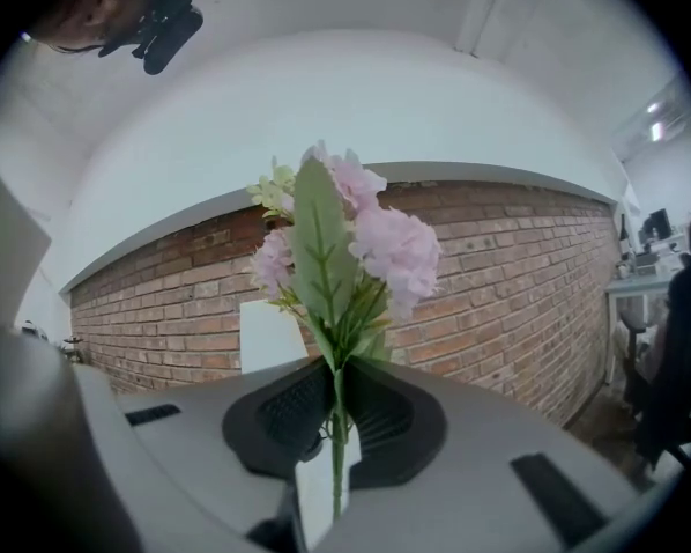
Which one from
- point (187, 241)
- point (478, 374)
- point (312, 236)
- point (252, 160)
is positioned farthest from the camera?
point (187, 241)

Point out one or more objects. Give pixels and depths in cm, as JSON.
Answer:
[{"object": "blooms", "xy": [358, 238], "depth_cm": 8.2}]

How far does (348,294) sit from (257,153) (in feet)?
1.751

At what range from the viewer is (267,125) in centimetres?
41.7

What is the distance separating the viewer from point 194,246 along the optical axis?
50.8cm

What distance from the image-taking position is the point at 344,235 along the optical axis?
0.082m

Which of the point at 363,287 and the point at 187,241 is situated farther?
the point at 187,241

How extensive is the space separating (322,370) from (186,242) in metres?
0.736

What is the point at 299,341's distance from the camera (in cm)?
35.6

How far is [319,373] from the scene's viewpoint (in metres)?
0.087

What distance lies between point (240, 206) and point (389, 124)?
514mm

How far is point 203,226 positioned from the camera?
51.7 cm

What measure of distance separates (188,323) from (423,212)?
0.875 meters

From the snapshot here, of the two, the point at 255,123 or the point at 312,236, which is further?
the point at 255,123

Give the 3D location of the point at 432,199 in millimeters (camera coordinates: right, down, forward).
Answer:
(295, -259, 526)

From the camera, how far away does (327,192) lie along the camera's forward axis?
7.6 centimetres

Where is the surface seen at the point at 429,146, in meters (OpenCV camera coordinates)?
(0.242, -0.374, 0.405)

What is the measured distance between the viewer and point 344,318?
3.79 inches
